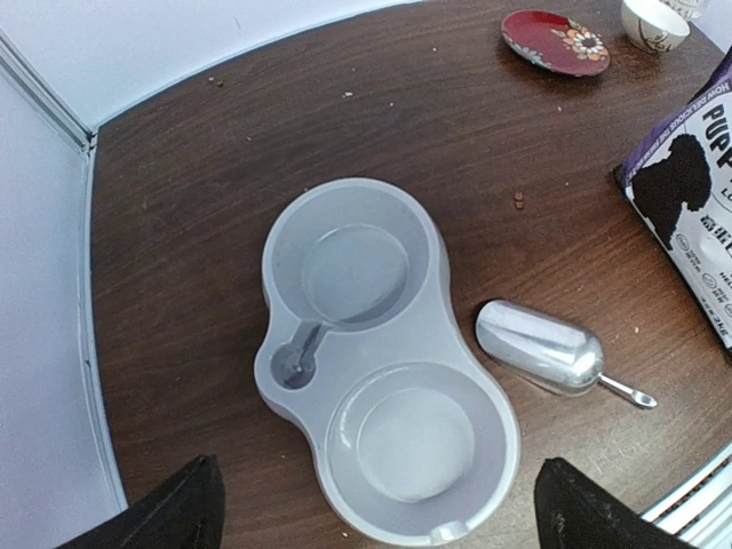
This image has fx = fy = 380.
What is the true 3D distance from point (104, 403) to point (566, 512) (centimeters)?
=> 41.0 centimeters
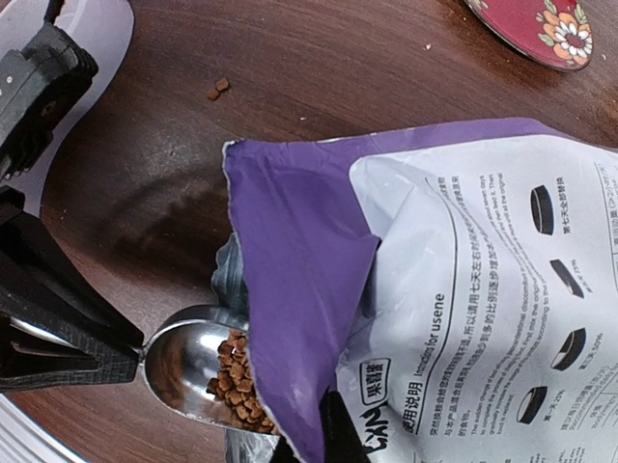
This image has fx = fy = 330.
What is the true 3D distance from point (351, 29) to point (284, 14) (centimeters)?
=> 5.2 centimeters
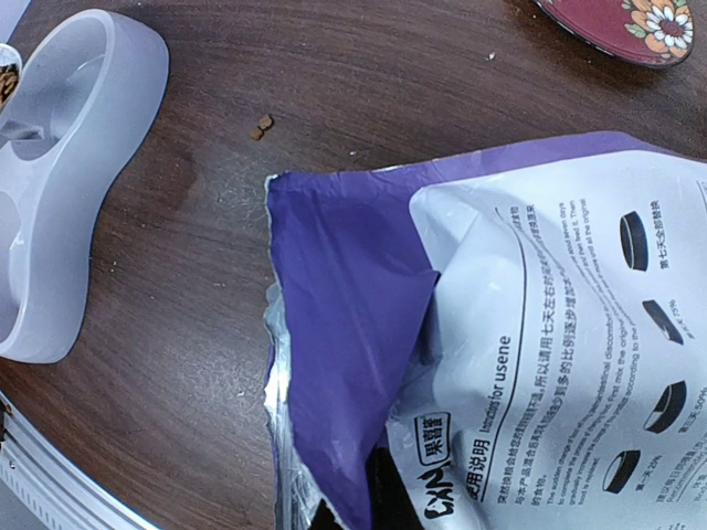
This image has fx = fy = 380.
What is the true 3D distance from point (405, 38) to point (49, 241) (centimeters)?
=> 28.2 centimeters
